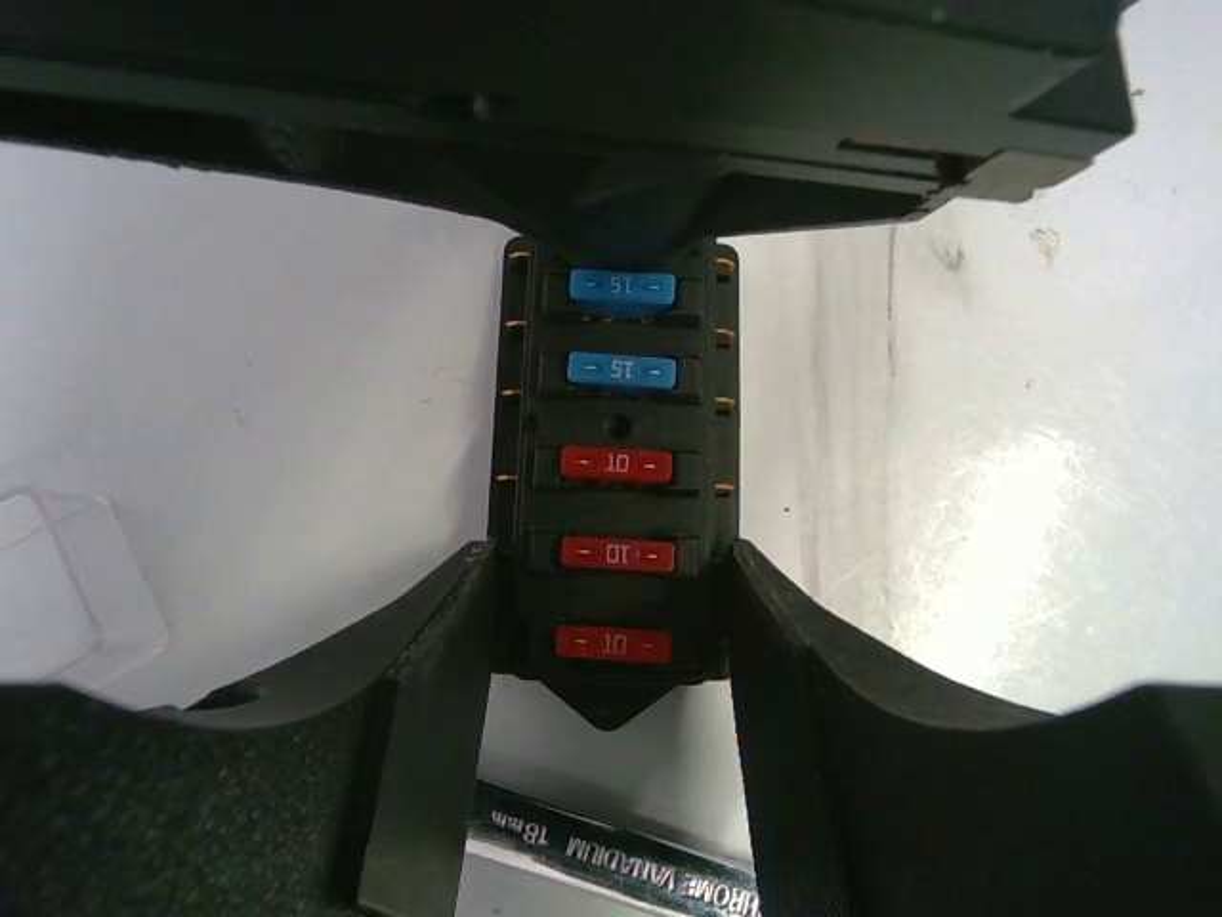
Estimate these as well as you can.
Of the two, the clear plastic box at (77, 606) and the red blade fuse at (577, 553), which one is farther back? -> the clear plastic box
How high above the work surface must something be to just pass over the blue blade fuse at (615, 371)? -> about 33 mm
